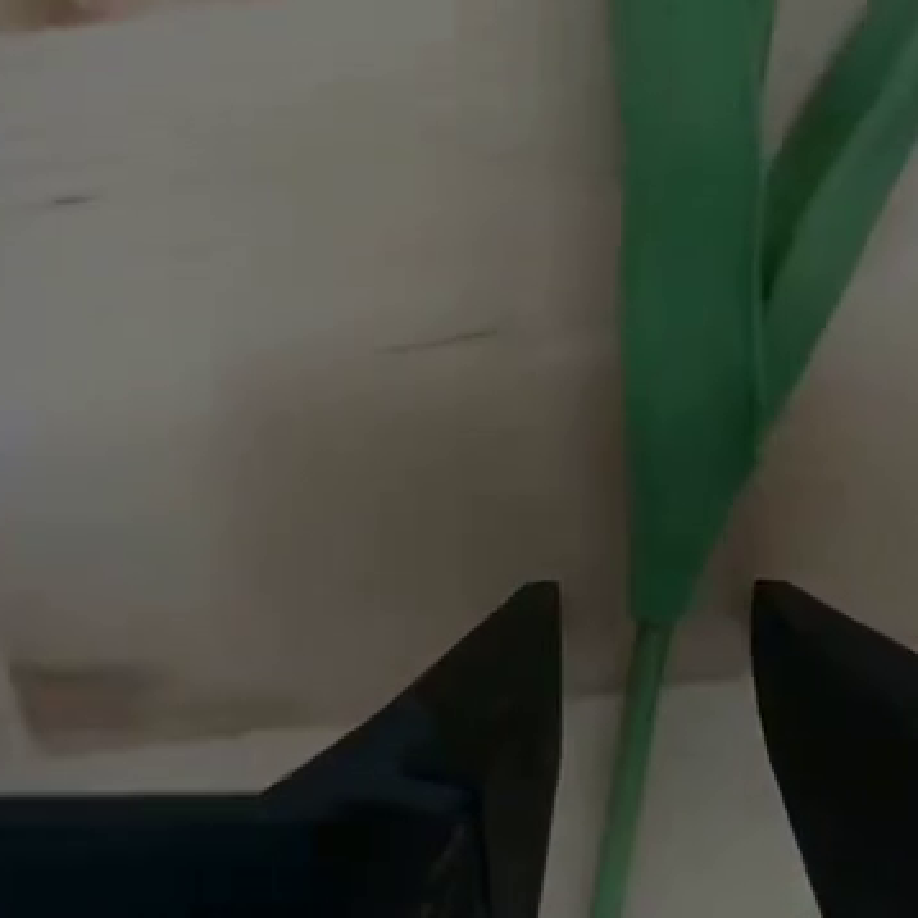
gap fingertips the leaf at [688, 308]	4.1 cm
